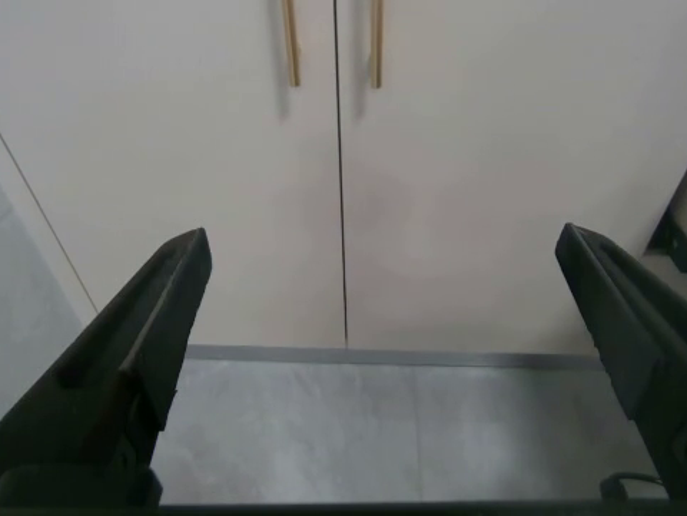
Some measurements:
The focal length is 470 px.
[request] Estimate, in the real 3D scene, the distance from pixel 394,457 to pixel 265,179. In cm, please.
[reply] 51.0 cm
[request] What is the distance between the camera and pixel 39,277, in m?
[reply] 0.674 m
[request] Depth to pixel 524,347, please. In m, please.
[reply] 0.779 m
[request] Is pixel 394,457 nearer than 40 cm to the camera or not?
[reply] No
